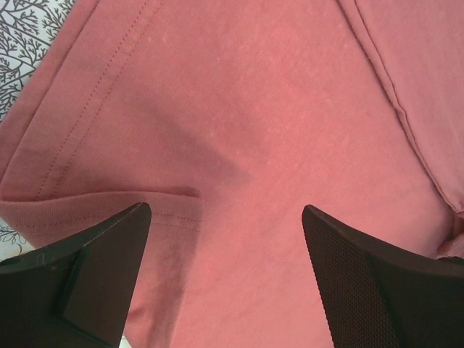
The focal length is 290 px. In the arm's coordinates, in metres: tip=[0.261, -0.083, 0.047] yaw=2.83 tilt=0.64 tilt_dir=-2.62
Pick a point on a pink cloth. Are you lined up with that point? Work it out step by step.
Pink cloth: pixel (230, 115)
Going straight down, the gripper lands at: (201, 187)
Gap right in the image ≈ 0.020 m
Gap up in the image ≈ 0.042 m
Image right, in the arm's axes = (cos(yaw), sin(yaw)) = (cos(2.83), sin(2.83)) = (-0.952, 0.307)
Image up, in the arm's axes = (-sin(yaw), cos(yaw)) = (-0.307, -0.952)
Move = gap right * image right + gap up * image up = 0.020 * (-0.952, 0.307) + 0.042 * (-0.307, -0.952) = (-0.032, -0.034) m
Target = tip + move = (0.261, -0.083) + (-0.032, -0.034) = (0.229, -0.117) m
Length of the move = sqrt((-0.032)^2 + (-0.034)^2) = 0.047 m
Lined up (within 0.02 m)? 0.047 >= 0.02, so no
